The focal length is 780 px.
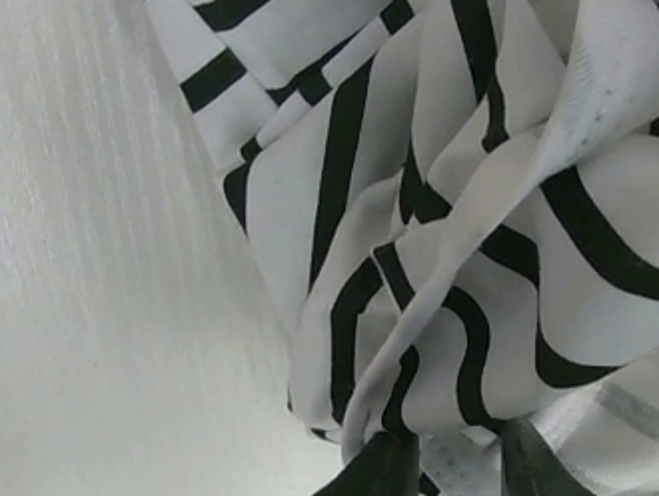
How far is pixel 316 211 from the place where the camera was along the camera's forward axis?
5.85 inches

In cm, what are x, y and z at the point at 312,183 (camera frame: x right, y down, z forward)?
(-0.3, -1.2, 14.6)

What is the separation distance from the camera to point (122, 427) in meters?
0.187

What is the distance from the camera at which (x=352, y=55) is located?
0.141 meters

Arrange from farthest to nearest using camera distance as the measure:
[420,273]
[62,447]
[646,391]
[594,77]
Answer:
[62,447], [646,391], [420,273], [594,77]

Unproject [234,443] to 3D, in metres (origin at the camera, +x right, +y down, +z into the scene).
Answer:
(-0.023, 0.048, 0.192)

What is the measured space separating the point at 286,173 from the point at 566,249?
0.198 feet

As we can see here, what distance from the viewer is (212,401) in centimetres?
18.8

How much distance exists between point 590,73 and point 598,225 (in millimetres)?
19

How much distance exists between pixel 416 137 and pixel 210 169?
0.172ft

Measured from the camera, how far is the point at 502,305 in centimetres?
12.4

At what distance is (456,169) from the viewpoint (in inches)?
4.88

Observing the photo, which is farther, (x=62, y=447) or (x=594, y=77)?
(x=62, y=447)

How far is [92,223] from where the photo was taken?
17.0 cm

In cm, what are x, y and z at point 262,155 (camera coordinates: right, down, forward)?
(-1.2, -1.6, 14.7)

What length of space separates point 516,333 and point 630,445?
0.073 metres

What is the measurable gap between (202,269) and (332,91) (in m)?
0.055

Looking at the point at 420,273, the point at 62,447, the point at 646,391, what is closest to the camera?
the point at 420,273

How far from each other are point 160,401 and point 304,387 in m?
0.046

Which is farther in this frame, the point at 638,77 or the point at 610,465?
the point at 610,465

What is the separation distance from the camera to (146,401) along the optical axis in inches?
7.30

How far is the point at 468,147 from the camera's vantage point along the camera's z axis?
12.1 centimetres

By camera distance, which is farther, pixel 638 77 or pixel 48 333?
pixel 48 333
